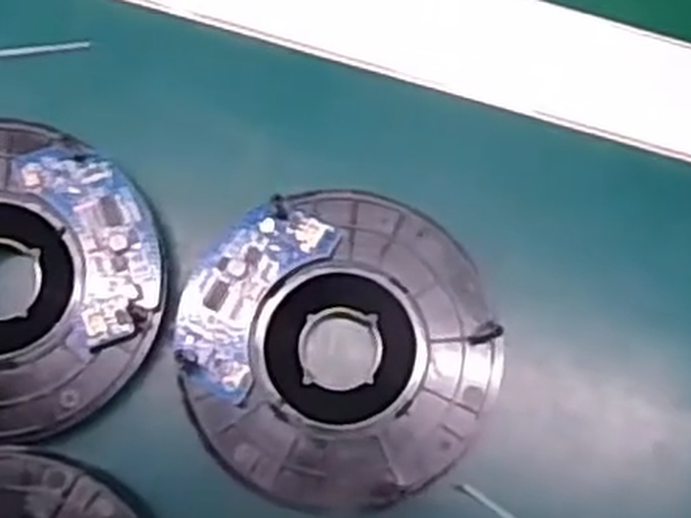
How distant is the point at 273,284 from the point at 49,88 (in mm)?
112

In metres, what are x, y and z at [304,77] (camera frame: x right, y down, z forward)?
(-0.014, -0.065, 0.356)

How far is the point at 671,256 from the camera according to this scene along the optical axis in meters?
0.34

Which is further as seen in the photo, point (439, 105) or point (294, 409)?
point (439, 105)

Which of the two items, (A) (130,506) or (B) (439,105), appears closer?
(A) (130,506)

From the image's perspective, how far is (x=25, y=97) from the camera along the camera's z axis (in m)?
0.35

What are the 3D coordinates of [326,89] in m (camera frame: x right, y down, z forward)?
(-0.006, -0.060, 0.356)

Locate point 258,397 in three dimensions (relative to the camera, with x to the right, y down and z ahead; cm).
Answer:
(-2.8, 4.5, 31.5)

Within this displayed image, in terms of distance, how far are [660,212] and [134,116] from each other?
18.6 cm

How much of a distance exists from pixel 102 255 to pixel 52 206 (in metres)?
0.02

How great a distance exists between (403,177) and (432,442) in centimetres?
9.7

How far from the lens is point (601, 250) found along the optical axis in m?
0.34

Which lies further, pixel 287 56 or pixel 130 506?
pixel 287 56

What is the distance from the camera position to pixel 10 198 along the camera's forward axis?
32.6cm

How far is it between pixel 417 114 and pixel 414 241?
5.3 cm

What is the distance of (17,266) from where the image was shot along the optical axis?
325 mm

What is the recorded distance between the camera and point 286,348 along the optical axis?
0.32m

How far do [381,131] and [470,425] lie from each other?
0.11 m

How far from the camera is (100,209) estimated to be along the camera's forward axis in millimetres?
318

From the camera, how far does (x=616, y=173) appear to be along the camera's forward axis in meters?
0.34

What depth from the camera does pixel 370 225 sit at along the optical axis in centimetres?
32.8
